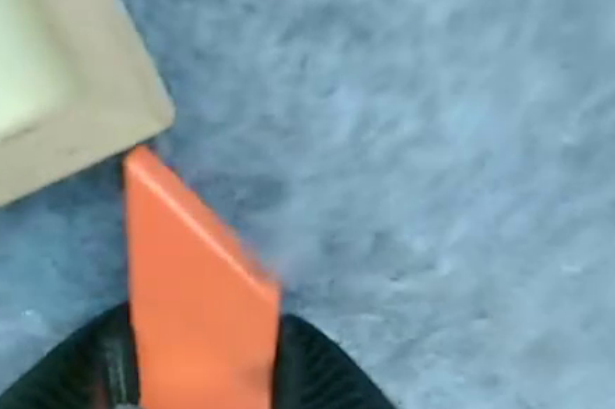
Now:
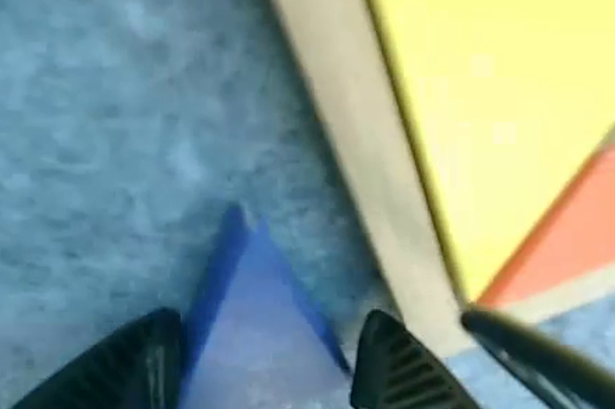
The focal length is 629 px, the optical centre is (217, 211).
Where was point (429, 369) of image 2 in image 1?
on the gripper
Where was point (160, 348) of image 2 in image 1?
on the gripper
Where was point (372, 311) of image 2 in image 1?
on the gripper
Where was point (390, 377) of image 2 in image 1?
on the gripper
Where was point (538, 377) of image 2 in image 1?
on the gripper
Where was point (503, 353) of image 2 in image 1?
on the gripper
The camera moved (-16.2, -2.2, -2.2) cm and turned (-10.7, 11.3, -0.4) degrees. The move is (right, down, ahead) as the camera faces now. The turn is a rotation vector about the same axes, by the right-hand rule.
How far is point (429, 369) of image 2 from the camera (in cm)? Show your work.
In image 1: it moves with the camera, so can't triangulate
Depth ≈ 10.1 cm
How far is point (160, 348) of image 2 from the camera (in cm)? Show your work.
In image 1: it moves with the camera, so can't triangulate
Depth ≈ 10.7 cm
